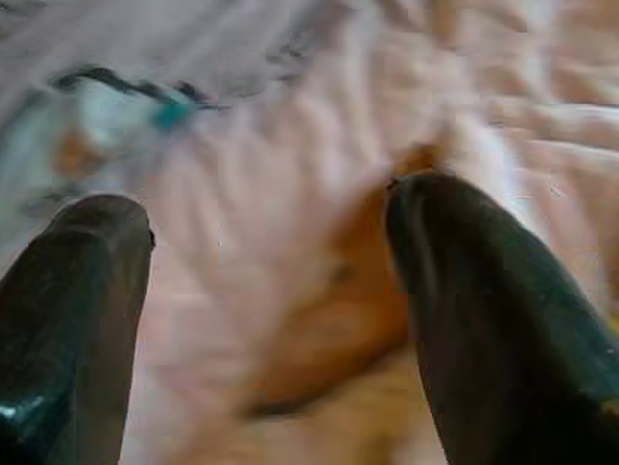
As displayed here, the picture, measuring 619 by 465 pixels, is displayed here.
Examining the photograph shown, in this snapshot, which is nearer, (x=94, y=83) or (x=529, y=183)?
(x=529, y=183)

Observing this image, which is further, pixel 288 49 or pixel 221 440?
pixel 288 49

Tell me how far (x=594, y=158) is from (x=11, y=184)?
0.34 metres

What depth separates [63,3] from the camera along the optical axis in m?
0.40

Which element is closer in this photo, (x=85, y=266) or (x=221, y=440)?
(x=85, y=266)

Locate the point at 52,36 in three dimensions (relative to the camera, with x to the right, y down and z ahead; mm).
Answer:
(-170, -129, 382)

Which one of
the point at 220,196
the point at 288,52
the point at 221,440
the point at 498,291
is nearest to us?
the point at 498,291

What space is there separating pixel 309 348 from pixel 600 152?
182 mm

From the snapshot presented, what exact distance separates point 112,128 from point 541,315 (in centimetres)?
36.3

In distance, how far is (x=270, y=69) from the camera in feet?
1.45

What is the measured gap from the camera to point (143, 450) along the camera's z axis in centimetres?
30.3

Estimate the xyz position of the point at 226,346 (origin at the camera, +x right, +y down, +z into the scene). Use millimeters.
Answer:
(-47, 65, 326)

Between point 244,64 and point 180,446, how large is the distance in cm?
27.3

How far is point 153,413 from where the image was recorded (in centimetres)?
31.0

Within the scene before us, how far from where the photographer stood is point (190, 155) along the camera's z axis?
39.4 cm

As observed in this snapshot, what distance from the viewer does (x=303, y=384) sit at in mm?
291

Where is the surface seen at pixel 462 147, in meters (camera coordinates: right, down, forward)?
(0.078, -0.043, 0.315)

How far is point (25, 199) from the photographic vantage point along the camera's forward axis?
14.38 inches

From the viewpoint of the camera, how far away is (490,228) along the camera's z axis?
0.07 meters

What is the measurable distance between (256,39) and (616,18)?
10.44 inches

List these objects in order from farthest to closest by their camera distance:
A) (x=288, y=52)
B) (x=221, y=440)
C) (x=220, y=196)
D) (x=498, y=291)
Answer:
(x=288, y=52), (x=220, y=196), (x=221, y=440), (x=498, y=291)

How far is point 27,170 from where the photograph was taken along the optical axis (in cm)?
36.3

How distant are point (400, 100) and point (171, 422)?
260 mm
